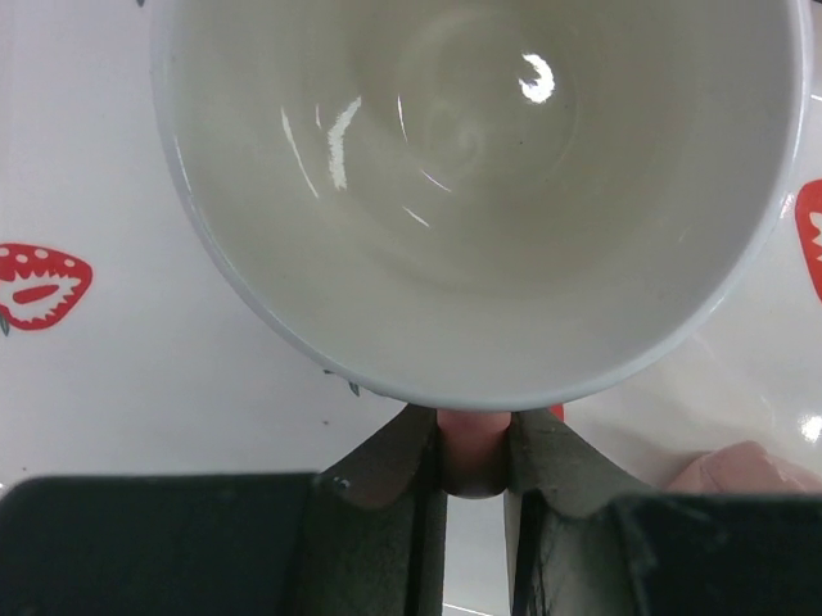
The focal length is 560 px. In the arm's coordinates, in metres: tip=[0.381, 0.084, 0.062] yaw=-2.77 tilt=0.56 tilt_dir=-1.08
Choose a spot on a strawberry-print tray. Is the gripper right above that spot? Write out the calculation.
Strawberry-print tray: pixel (111, 371)
Going straight down, the gripper lands at: (477, 380)
Offset right in the image ≈ -0.131 m
Offset up in the image ≈ -0.018 m
Image right, in the arm's axes = (cos(yaw), sin(yaw)) = (cos(-2.77), sin(-2.77)) = (-0.932, -0.363)
Image up, in the arm's axes = (-sin(yaw), cos(yaw)) = (0.363, -0.932)
Move = offset right × image right + offset up × image up = -0.131 × (-0.932, -0.363) + (-0.018) × (0.363, -0.932) = (0.116, 0.064) m
Target = tip + move = (0.381, 0.084) + (0.116, 0.064) = (0.497, 0.148) m
Length of the move = √(0.116² + 0.064²) = 0.132 m
Lined up (within 0.02 m)? 0.132 ≥ 0.02, so no
